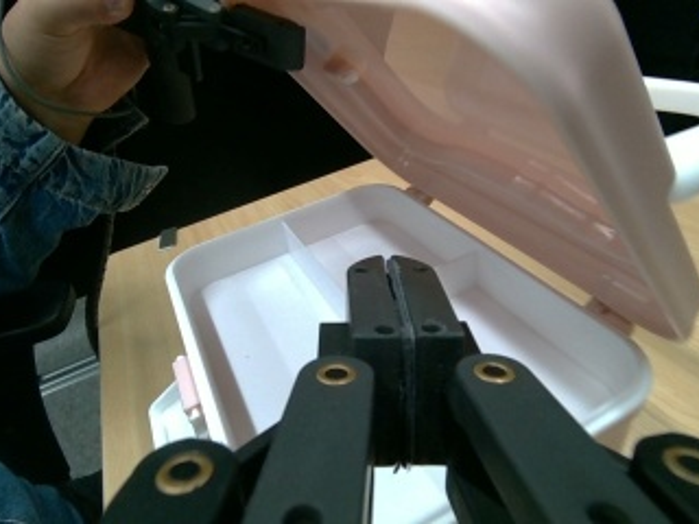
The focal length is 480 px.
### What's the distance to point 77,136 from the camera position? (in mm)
Close to 323 millimetres.

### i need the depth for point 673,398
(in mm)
Looks like 301 millimetres.

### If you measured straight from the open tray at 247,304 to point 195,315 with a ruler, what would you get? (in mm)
About 30 millimetres, straight-line.

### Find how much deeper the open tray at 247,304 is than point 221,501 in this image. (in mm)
232 millimetres more distance.

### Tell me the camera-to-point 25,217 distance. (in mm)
Looks like 328 millimetres.

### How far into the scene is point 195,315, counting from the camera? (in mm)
268 millimetres.

